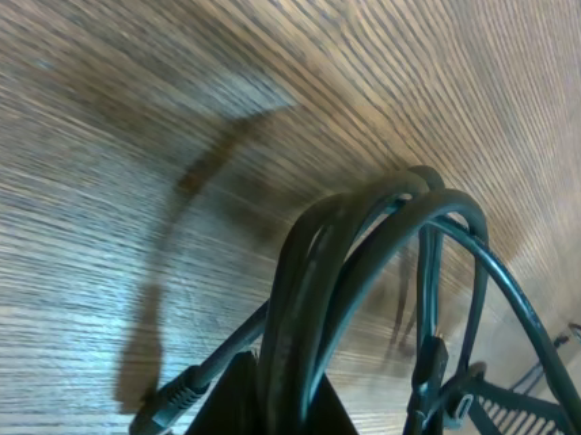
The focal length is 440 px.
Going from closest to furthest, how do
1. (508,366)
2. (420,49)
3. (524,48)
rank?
(420,49)
(524,48)
(508,366)

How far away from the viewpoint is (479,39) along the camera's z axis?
0.156 meters

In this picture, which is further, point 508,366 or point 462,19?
point 508,366

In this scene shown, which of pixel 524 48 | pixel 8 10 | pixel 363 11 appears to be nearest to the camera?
pixel 8 10

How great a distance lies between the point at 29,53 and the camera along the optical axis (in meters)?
0.079

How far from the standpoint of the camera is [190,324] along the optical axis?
5.72 inches

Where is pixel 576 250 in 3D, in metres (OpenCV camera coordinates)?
(0.255, 0.029, 0.399)

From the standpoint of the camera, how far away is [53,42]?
81mm

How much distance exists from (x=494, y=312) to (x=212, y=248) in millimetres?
285

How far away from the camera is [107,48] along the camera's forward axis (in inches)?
3.41

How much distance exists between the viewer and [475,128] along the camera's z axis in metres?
0.186

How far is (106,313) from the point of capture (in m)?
0.122

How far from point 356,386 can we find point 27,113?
23.3 centimetres

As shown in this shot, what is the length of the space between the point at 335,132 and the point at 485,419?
249 millimetres

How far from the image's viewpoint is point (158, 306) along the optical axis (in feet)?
0.434

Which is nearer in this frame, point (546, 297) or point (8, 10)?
point (8, 10)

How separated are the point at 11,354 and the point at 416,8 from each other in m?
0.147

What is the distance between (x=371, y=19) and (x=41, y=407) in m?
0.146

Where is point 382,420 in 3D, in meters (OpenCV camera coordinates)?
(0.069, 0.154, 0.332)

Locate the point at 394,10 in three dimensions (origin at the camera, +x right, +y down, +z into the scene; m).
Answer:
(0.029, -0.059, 0.126)

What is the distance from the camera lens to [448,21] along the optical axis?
0.464ft

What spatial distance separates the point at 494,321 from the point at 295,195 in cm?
28.4
